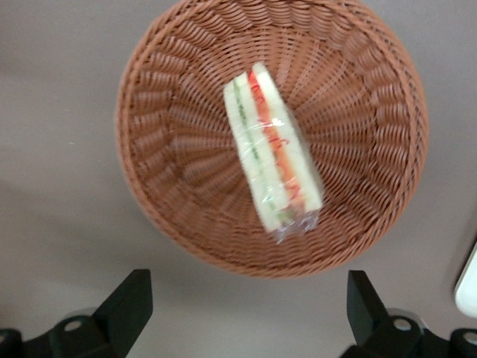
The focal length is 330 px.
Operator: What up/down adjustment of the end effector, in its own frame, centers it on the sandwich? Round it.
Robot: 4 centimetres up
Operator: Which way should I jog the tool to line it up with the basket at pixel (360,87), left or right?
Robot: right
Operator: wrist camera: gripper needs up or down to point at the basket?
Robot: up
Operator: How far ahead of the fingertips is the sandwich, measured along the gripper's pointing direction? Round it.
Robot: ~11 centimetres
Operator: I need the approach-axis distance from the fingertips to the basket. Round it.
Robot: ~18 centimetres
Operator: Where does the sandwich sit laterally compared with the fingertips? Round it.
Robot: 1 centimetre to the right
